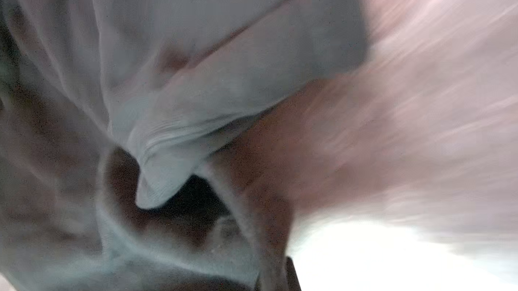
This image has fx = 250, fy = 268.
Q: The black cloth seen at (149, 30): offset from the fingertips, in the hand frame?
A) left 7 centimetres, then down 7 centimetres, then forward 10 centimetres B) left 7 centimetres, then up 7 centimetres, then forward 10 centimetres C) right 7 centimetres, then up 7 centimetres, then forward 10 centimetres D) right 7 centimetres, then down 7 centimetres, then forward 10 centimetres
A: B
